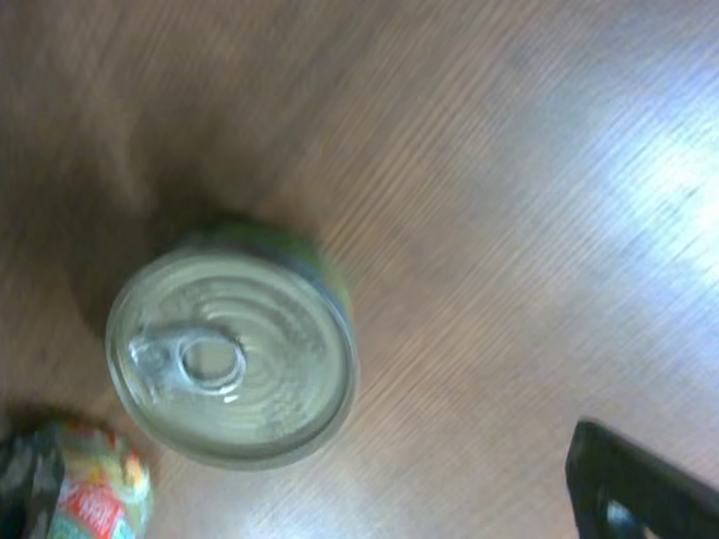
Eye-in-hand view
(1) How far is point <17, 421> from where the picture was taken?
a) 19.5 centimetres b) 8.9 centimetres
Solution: a
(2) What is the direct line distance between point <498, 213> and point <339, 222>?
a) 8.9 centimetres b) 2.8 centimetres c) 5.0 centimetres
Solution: c
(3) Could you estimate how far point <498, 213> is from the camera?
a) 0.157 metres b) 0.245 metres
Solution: a
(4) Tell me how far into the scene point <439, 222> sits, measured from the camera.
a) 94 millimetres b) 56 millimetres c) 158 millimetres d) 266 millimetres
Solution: c
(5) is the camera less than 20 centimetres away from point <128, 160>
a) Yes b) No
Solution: a
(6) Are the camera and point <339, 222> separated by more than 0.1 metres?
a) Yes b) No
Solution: a
